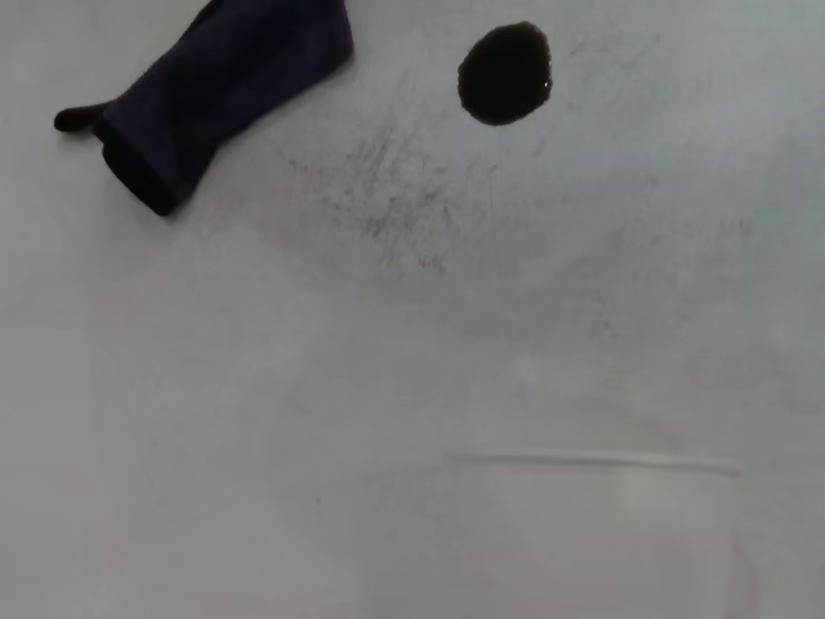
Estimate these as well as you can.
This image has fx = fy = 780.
<question>Teleop here, how wide is the stain so I can set the jaws?</question>
<answer>34 millimetres</answer>
<question>Give me the depth of the stain.</question>
<answer>278 millimetres</answer>
<question>Any idea how far the rag located at (221, 78) is from the stain located at (503, 72)?</question>
<answer>117 millimetres</answer>
